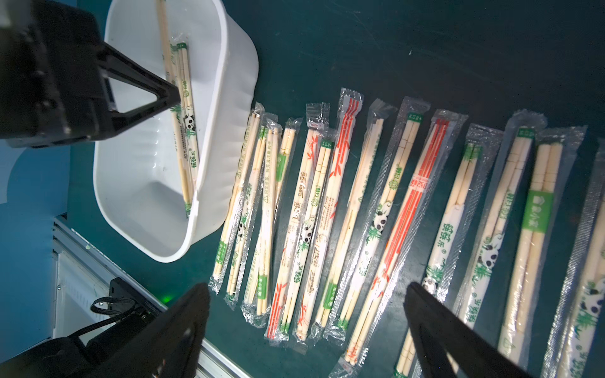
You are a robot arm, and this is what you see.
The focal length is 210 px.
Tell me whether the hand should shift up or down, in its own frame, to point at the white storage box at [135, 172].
down

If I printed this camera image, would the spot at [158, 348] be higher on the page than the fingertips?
no

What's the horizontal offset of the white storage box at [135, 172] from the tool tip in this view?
22.2 cm to the left

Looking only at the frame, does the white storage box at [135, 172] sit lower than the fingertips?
no

